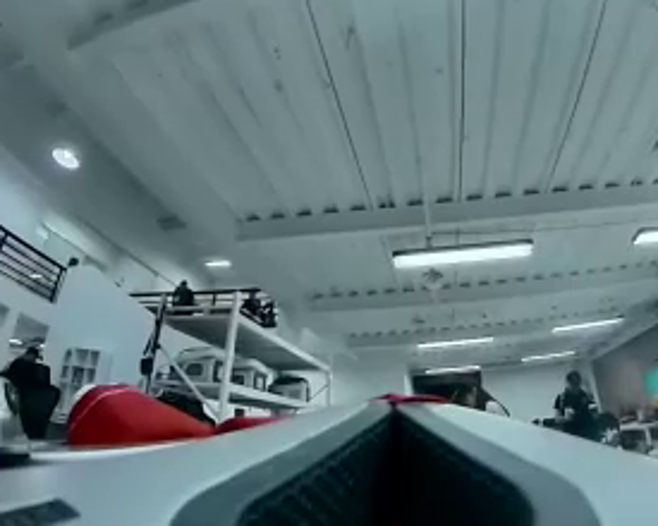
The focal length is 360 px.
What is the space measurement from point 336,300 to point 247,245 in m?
1.71

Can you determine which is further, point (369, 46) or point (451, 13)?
point (369, 46)

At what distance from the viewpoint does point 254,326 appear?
2515mm

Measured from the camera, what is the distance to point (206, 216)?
115.01 inches

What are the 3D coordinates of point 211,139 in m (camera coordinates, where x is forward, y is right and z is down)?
(2.390, -0.830, -0.831)

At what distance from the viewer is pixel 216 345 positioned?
9.713 ft

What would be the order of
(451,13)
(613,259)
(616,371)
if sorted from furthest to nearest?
(616,371), (613,259), (451,13)

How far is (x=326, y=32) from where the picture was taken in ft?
5.29

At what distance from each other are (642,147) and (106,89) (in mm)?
3744

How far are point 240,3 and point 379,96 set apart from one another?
94.1cm

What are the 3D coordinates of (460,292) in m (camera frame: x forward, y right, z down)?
(4.300, 1.633, 0.400)

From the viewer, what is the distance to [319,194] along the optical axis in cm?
288.0

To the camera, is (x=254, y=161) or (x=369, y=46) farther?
(x=254, y=161)

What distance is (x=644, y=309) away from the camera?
4020mm

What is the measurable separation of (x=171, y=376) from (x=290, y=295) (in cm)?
214.3

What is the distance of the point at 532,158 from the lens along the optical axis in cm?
227.1

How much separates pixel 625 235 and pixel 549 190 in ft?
4.86

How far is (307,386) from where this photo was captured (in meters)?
3.51

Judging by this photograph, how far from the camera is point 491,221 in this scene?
266.8cm

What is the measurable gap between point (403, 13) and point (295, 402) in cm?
288.5

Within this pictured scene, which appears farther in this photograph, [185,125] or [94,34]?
[185,125]

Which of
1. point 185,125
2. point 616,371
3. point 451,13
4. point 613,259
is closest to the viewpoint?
point 451,13

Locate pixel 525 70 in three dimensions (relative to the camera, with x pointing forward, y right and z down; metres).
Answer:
(1.633, 1.075, -1.076)
